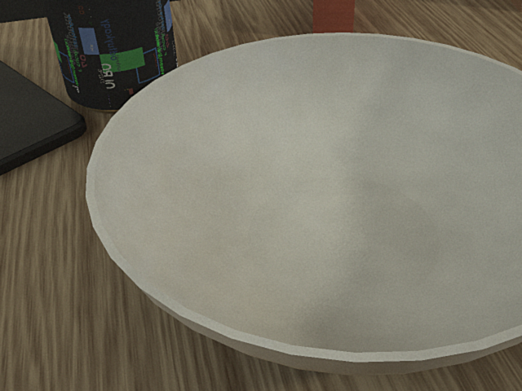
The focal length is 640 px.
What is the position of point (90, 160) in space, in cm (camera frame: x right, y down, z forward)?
(-6.4, -1.3, 23.9)

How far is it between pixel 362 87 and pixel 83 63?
0.146 m

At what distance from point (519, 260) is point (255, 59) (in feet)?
0.499

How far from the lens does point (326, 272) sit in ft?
0.830

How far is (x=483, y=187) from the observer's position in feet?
0.909

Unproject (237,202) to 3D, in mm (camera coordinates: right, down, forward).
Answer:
(-10, 3, 287)

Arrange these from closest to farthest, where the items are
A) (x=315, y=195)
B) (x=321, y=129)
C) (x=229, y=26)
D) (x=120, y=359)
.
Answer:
(x=120, y=359) → (x=315, y=195) → (x=321, y=129) → (x=229, y=26)

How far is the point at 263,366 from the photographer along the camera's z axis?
0.225 m

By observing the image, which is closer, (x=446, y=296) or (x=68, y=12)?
(x=446, y=296)

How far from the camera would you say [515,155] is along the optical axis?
27.3 centimetres

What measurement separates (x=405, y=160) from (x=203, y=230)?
0.340 feet

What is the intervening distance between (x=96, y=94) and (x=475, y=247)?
0.211 metres

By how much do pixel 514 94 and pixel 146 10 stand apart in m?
0.183

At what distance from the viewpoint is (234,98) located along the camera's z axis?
30.8 centimetres

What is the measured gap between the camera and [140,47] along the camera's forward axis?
13.19 inches

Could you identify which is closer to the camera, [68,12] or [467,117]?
[467,117]

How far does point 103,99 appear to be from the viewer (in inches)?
13.70

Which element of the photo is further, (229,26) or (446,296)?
(229,26)

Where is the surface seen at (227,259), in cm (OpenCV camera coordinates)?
(-1.3, 2.6, 25.9)

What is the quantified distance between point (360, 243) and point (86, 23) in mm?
176

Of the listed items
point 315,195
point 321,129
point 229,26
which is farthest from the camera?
point 229,26

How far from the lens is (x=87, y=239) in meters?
0.279

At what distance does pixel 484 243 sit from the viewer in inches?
10.12
